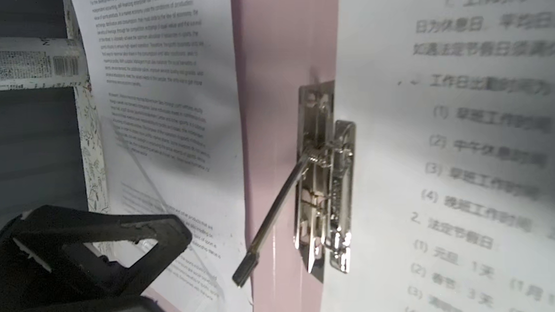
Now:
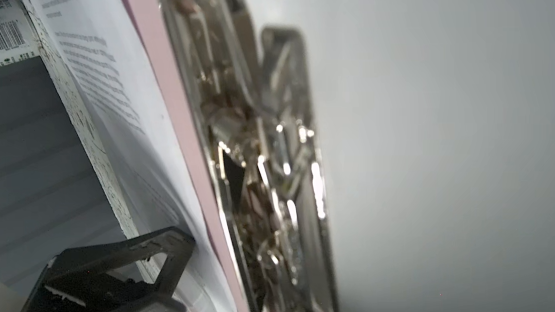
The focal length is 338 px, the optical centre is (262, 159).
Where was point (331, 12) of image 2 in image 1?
[374, 110]
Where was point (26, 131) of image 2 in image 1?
[32, 145]
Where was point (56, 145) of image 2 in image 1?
[54, 164]
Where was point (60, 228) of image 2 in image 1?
hidden
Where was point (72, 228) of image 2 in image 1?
hidden
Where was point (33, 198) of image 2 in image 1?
[17, 209]
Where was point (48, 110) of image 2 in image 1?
[58, 132]
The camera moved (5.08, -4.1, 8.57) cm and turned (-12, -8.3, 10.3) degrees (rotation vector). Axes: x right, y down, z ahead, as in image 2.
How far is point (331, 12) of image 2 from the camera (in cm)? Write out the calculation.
Match in image 1: (374, 110)
Lens distortion: small, but non-square pixels can throw off triangulation
Depth ≈ 3.7 cm
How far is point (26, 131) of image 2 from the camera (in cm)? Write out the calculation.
Match in image 1: (32, 145)
Lens distortion: small
With the camera's turn undone = (32, 145) rotated by (12, 8.3, -10.3) degrees = (89, 112)
Disparity in x = 89 − 26 = 63 px
Pixels from centre = 89 − 262 = -173 px
Depth = (focal length × move right − pixels from centre × move ahead) / disparity = (338 × 5.08 − (-173) × 8.57) / 63 = (1717.04 − (-1482.61)) / 63 = 3199.65 / 63 = 50.8 cm
